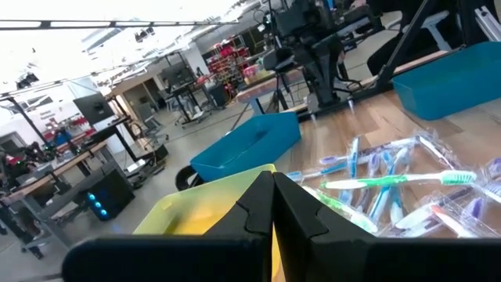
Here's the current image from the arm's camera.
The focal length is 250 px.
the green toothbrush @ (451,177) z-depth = 12 inches
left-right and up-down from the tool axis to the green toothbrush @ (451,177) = right by 9 inches, then down by 3 inches
